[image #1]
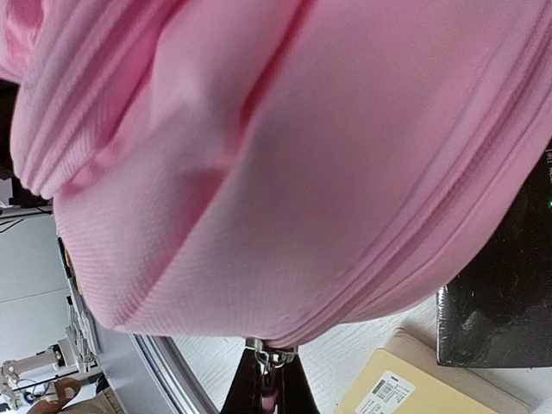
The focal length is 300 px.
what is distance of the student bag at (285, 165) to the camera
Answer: Close to 6.3 cm.
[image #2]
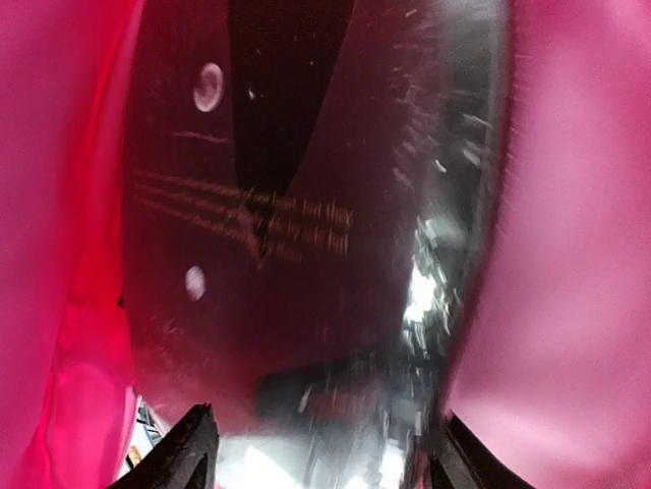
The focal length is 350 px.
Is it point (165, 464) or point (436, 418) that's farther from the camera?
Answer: Point (436, 418), I'd say.
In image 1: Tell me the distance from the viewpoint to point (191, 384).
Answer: Around 32.2 cm.
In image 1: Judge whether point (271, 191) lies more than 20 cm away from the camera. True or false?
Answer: false
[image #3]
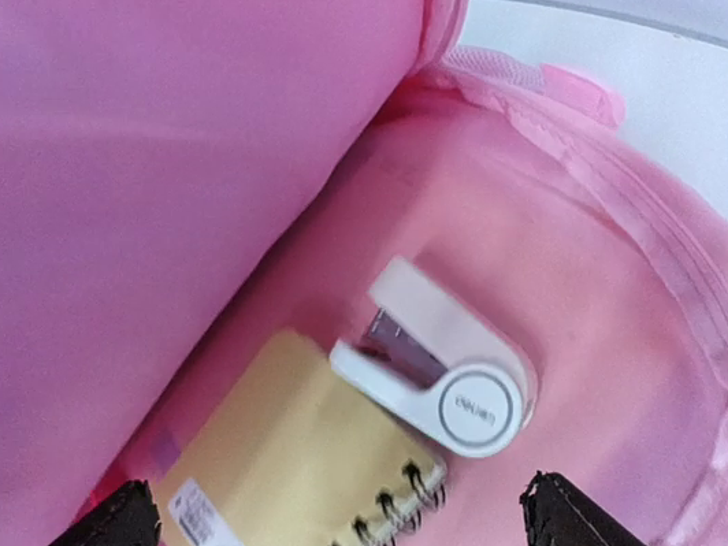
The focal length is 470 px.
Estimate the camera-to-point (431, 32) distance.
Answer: 15.8 cm.
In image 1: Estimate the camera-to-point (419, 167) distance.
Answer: 5.8 cm, roughly.
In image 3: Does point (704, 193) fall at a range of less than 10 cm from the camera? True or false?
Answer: false
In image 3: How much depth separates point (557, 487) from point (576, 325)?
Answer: by 6.3 cm
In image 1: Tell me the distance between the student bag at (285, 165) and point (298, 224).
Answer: Best guess: 1.4 cm.
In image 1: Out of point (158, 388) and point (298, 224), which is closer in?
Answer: Going with point (298, 224).
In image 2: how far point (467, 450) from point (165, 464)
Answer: Somewhere around 6.8 cm.
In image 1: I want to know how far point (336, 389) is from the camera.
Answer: That's 18.2 cm.
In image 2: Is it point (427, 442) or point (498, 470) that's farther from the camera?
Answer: It's point (427, 442).
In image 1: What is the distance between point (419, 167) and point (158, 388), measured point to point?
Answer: Looks like 47.8 cm.
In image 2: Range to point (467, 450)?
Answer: About 6.5 cm from the camera.
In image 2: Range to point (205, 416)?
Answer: It's 8.9 cm away.
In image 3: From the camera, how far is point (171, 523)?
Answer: I'd say 16.2 cm.
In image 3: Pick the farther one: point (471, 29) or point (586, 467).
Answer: Point (471, 29) is the farther one.
